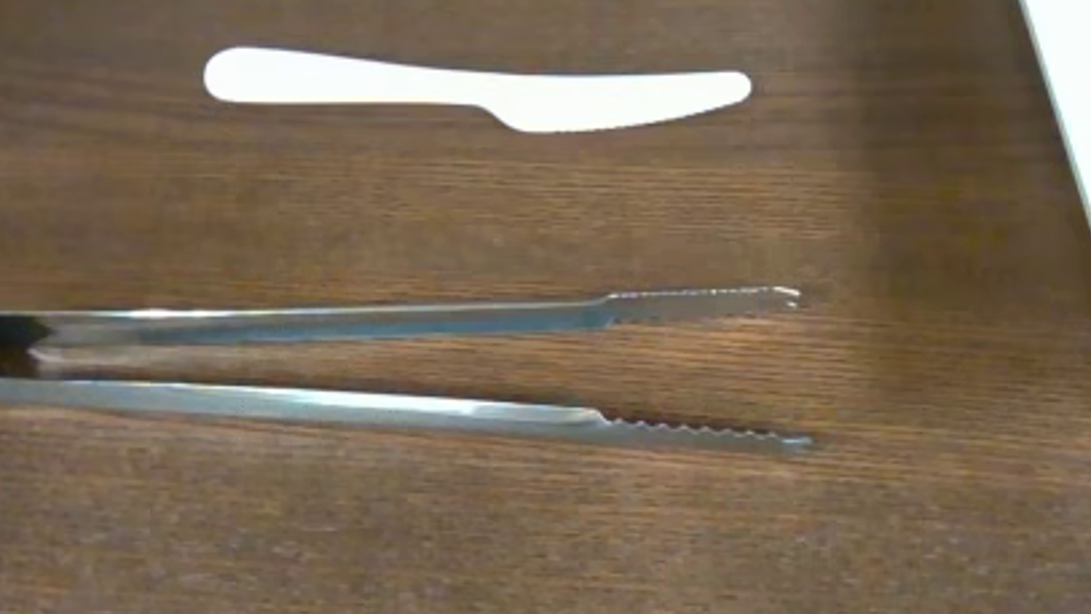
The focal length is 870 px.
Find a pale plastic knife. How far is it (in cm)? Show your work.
Position in the image: (545, 103)
Edge pixels: (204, 80), (718, 107)
Size in the image = sqrt((718 - 204)^2 + (107 - 80)^2) = 515 px
Real size: about 17.0 cm
Distance = focal length * real size / size in the image = 870 * 17.0 / 515 = 28.7 cm
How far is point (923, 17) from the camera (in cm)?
26.8
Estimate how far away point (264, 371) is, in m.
0.23
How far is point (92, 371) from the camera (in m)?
0.24
